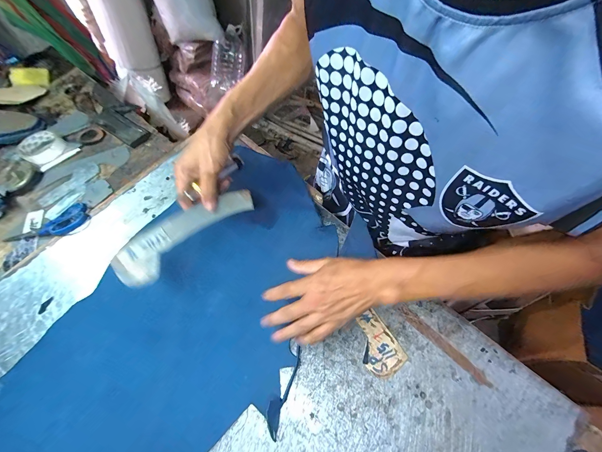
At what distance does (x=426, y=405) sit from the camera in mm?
341

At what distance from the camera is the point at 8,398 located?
1.154ft

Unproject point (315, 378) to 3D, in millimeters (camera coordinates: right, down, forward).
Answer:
(21, 215, 361)

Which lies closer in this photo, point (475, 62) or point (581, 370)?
point (475, 62)

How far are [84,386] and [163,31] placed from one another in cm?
200.4

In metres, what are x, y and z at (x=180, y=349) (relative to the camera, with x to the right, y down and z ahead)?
(-0.181, 0.186, 0.385)

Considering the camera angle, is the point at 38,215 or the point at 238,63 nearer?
the point at 38,215

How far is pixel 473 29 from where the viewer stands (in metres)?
0.155

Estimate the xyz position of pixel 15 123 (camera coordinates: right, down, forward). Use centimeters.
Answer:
(-70.9, -25.4, 63.6)

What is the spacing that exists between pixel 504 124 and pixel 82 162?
74.3 centimetres

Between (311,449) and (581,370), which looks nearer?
(311,449)

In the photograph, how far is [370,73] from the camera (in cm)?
22.0

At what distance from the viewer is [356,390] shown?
13.90 inches

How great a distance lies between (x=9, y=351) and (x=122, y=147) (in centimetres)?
42.4

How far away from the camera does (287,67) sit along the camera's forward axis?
38.6 cm

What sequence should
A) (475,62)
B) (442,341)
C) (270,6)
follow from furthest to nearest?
(270,6) > (442,341) > (475,62)

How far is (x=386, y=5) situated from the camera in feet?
0.591

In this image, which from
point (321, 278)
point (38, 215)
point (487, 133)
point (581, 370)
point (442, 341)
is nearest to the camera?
point (487, 133)

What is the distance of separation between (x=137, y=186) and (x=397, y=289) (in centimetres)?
50.6

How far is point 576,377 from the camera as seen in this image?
97.6 cm

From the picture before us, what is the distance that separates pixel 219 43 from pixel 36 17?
96.5 centimetres

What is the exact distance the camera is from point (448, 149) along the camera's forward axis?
210 mm

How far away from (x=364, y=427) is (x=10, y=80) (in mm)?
1177
